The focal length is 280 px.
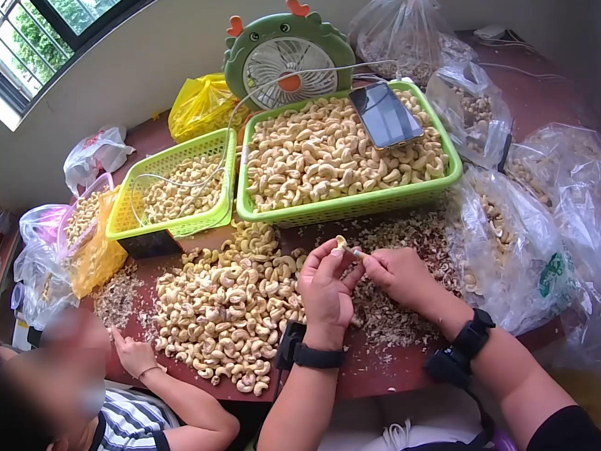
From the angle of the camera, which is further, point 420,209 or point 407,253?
point 420,209

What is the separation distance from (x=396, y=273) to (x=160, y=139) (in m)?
0.87

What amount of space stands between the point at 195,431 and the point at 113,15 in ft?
4.44

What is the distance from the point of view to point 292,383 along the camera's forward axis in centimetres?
31.2

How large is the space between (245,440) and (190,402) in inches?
4.95

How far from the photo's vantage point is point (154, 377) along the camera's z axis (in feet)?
1.15

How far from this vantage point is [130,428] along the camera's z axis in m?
0.28

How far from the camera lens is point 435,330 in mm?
344

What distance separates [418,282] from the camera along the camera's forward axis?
318 millimetres

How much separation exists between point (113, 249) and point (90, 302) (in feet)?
0.61

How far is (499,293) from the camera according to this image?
1.029 feet

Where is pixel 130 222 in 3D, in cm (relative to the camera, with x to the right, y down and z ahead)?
(-41.1, -1.1, 59.4)

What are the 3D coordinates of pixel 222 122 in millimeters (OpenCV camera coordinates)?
(-183, -254, 634)

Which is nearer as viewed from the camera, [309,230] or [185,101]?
[309,230]

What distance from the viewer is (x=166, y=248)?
56.1cm

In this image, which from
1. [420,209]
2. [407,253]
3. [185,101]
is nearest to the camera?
[407,253]

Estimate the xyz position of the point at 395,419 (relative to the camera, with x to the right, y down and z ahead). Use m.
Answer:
(0.185, 0.340, 0.394)

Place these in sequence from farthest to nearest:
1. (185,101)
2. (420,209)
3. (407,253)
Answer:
1. (185,101)
2. (420,209)
3. (407,253)

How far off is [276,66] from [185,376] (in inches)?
23.53

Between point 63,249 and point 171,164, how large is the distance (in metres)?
0.46

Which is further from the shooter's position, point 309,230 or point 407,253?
point 309,230

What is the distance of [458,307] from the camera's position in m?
0.30

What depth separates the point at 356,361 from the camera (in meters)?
0.35
